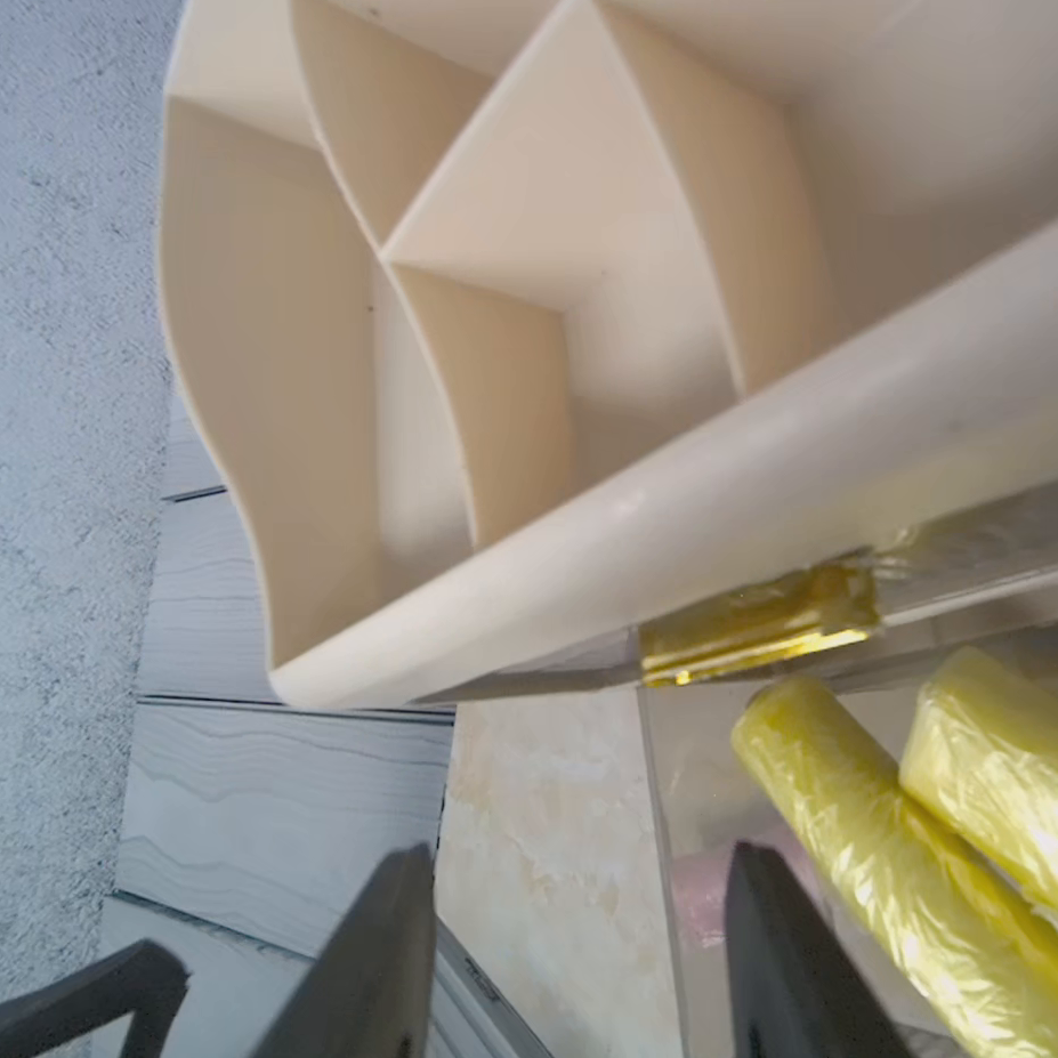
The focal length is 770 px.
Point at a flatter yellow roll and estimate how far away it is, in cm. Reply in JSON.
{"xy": [1024, 1002], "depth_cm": 16.4}
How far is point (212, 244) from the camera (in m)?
0.173
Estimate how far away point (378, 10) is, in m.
0.111
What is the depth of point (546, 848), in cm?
49.7
